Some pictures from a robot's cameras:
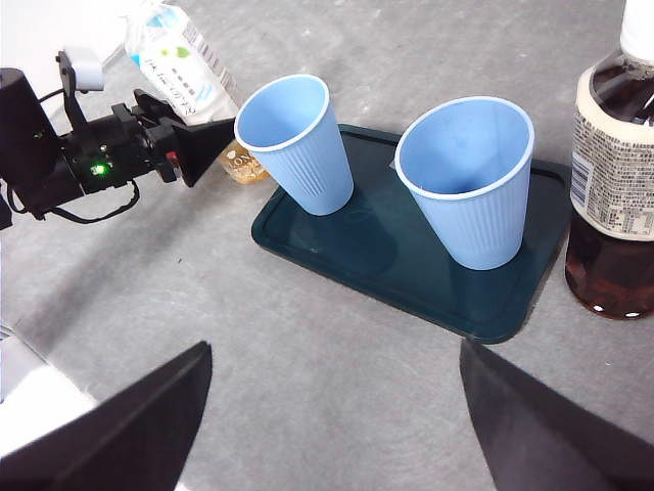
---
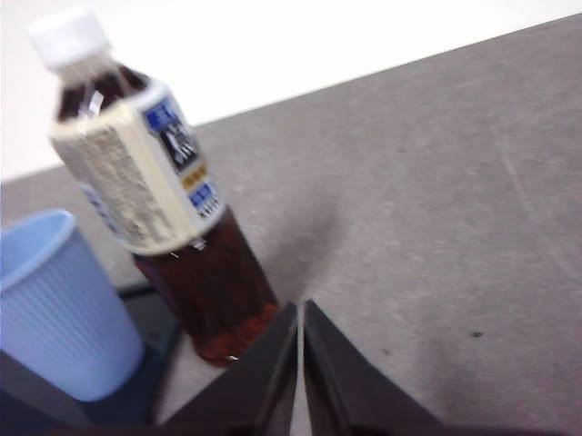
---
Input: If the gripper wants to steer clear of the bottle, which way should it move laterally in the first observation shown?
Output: Left
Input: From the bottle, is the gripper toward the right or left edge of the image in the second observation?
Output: Right
